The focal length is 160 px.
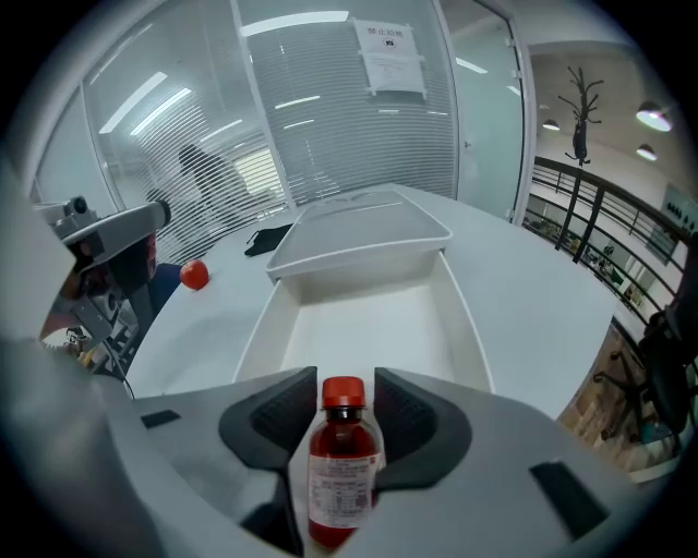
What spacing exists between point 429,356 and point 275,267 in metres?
0.162

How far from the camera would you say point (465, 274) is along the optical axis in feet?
0.664

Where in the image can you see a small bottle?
(344, 459)

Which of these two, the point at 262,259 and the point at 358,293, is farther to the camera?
the point at 262,259

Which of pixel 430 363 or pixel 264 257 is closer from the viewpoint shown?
pixel 430 363

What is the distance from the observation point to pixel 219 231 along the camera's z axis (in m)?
0.739

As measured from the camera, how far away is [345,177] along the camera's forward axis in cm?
75.5

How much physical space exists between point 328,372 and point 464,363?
0.352 ft

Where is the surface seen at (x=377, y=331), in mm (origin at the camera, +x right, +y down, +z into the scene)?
(28, 46, 155)

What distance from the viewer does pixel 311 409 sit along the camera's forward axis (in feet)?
0.308

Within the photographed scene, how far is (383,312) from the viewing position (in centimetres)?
16.9

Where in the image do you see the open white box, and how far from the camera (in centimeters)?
(371, 328), 15.9 centimeters

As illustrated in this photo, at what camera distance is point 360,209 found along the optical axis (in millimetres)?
239

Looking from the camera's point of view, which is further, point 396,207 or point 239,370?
point 396,207

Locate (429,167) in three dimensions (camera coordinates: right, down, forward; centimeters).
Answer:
(47.3, -69.5, 79.8)

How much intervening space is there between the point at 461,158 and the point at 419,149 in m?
0.329

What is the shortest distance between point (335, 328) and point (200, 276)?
1.376 feet

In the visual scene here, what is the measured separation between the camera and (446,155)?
2.504 ft

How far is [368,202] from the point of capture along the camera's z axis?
0.264m
